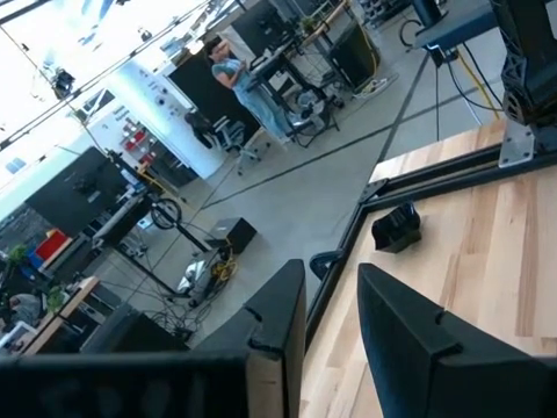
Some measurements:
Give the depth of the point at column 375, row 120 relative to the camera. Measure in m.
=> 3.449 m
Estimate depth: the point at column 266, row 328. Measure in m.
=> 0.067 m
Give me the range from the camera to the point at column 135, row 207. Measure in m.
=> 3.118 m
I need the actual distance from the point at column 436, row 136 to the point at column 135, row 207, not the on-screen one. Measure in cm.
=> 237.1 cm
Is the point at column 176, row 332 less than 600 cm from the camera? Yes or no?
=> yes
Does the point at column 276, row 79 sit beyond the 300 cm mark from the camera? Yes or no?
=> yes
